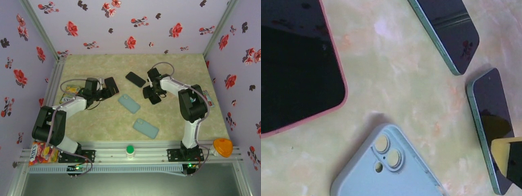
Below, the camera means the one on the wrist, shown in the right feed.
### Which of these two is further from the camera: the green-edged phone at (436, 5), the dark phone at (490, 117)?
the dark phone

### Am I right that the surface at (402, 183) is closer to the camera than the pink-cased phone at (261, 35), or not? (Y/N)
N

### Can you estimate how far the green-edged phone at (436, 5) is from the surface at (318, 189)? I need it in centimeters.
~20.1 centimeters

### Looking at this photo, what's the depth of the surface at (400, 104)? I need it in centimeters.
~22.9 centimeters

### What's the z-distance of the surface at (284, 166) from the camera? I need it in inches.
~6.0 inches

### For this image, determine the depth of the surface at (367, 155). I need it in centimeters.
~19.3 centimeters

